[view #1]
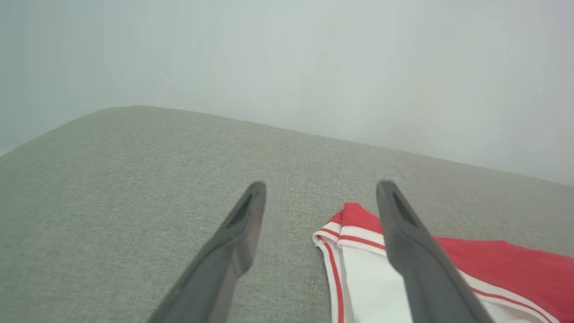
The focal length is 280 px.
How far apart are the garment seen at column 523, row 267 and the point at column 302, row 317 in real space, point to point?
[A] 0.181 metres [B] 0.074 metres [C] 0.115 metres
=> A
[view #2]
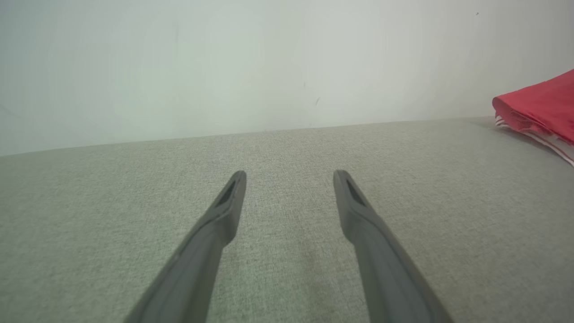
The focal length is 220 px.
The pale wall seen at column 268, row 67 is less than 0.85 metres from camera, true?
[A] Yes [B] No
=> A
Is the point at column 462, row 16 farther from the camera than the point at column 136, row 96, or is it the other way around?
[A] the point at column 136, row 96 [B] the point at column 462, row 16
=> B
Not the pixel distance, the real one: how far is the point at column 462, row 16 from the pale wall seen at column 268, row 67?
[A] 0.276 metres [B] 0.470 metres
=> B
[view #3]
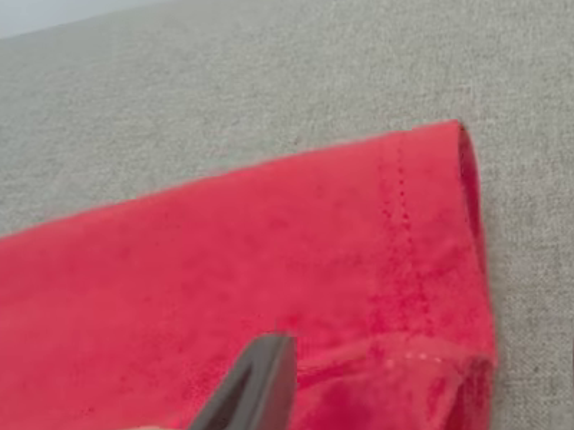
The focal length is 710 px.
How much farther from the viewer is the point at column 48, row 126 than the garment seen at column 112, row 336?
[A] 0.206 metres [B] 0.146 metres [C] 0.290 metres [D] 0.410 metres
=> B
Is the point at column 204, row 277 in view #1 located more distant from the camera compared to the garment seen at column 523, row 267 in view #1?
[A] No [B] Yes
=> A
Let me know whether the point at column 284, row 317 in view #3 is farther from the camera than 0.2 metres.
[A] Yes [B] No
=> B
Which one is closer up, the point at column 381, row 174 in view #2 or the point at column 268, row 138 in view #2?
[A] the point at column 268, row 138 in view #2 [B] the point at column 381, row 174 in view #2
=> B
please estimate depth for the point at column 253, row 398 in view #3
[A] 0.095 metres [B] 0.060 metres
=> A
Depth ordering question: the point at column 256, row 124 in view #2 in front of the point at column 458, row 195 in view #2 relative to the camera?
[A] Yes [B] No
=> B
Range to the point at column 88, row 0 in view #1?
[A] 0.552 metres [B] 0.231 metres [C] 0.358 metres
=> A
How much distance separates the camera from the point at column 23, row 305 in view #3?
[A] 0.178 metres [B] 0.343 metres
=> A
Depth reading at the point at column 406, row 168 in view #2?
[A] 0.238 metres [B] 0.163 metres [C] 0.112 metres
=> A
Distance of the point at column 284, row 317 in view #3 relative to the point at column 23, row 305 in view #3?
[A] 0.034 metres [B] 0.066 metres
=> B
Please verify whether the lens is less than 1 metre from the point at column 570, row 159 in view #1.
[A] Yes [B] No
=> A
